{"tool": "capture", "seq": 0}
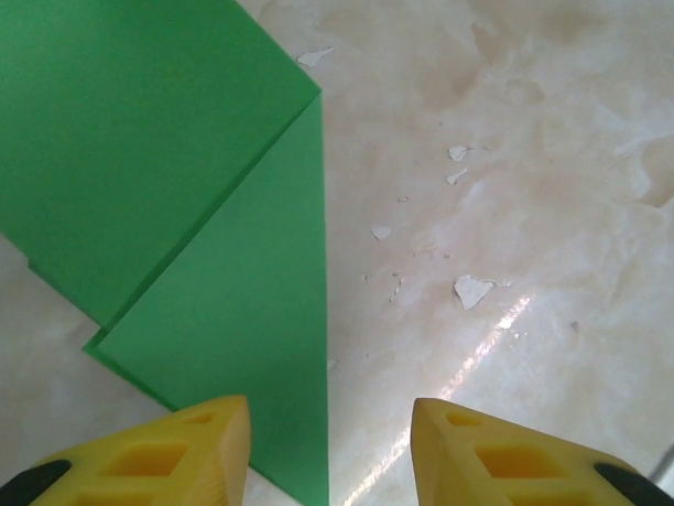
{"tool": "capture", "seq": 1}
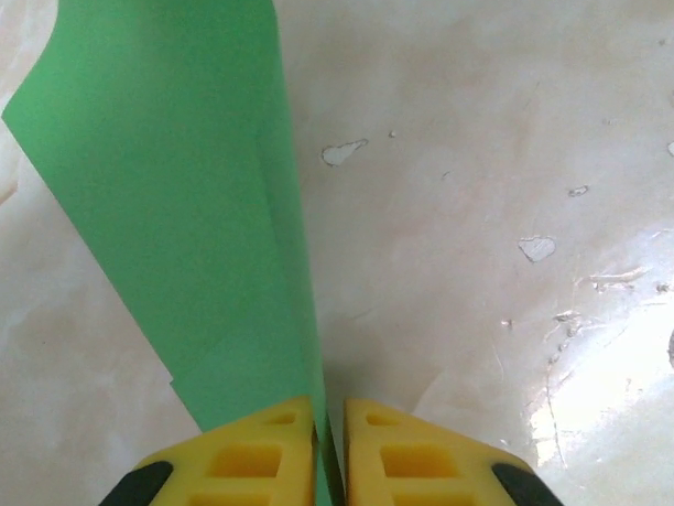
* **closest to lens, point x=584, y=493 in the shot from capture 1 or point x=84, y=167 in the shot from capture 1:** point x=584, y=493 in the shot from capture 1
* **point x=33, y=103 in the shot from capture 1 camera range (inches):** 5
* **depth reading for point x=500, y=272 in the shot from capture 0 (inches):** 7
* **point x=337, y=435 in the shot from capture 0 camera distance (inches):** 6
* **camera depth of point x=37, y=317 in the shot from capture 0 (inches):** 6
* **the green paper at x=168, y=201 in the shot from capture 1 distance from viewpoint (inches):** 5
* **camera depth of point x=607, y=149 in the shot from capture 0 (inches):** 7
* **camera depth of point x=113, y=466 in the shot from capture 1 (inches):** 5
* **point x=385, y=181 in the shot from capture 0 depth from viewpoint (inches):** 7
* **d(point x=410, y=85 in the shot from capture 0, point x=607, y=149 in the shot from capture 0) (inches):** 4
